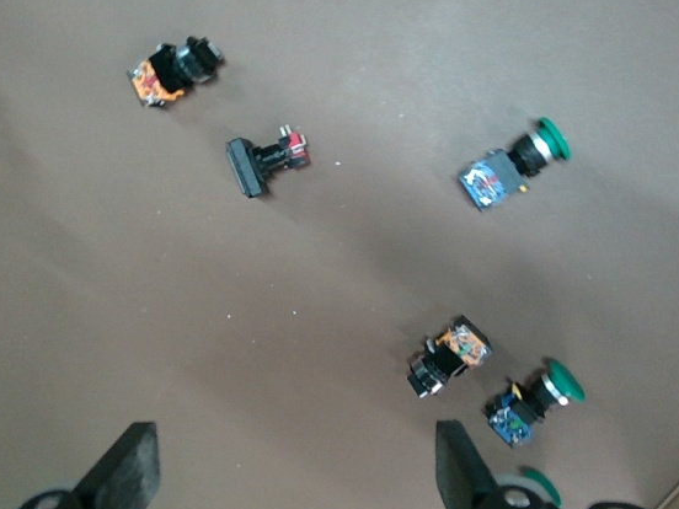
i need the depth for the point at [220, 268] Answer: around 456 mm
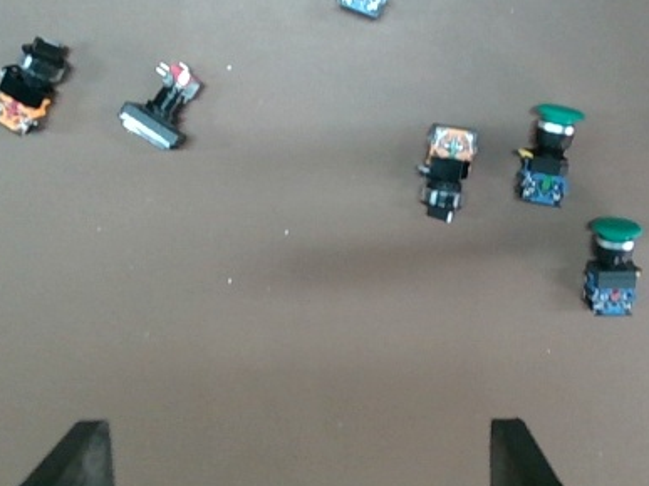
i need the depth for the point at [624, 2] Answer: around 488 mm
